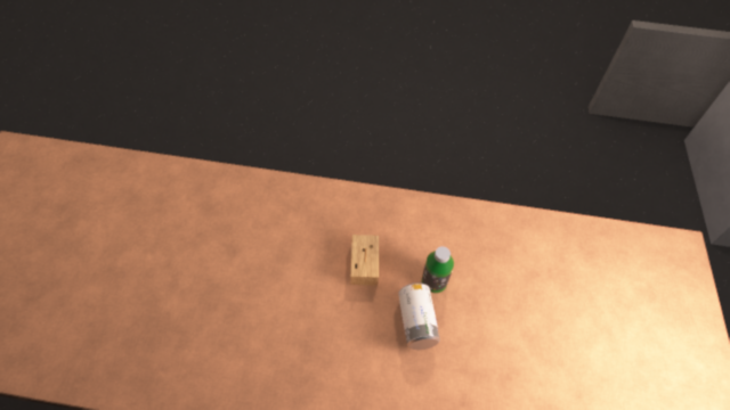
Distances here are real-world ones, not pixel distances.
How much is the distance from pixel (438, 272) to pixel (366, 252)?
0.156 m.
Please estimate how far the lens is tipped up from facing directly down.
35°.
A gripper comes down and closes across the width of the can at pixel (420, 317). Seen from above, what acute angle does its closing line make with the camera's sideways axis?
9°.
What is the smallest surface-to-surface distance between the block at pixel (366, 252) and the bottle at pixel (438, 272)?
0.097 m.
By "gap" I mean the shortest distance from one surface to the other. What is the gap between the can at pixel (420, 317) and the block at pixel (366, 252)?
0.053 m.
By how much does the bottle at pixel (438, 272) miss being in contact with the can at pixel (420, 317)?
0.012 m.
